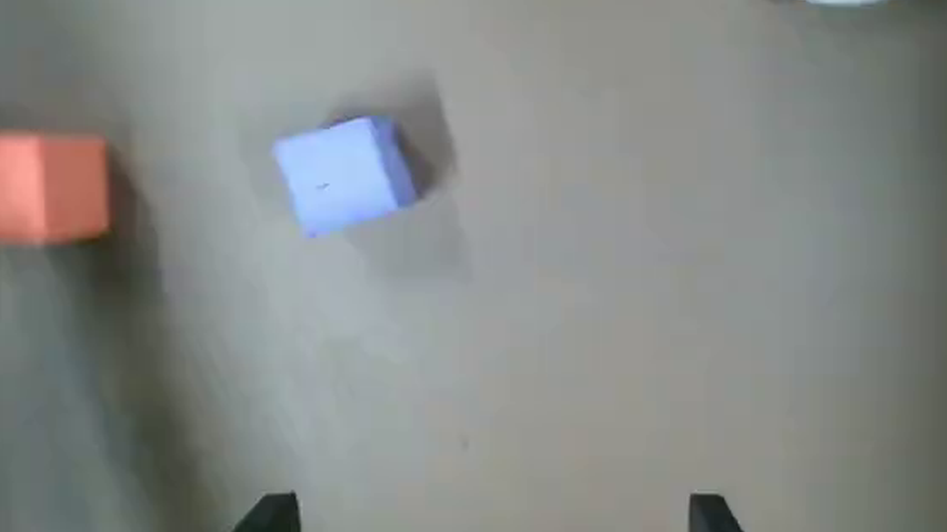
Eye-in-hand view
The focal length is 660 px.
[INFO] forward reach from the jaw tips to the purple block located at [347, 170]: 23.5 cm
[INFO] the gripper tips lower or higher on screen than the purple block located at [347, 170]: Lower
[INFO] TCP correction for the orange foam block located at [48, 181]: Left by 29.2 cm; up by 7.9 cm
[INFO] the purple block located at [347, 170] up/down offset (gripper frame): Up by 8.4 cm
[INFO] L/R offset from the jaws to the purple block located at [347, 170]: Left by 10.1 cm
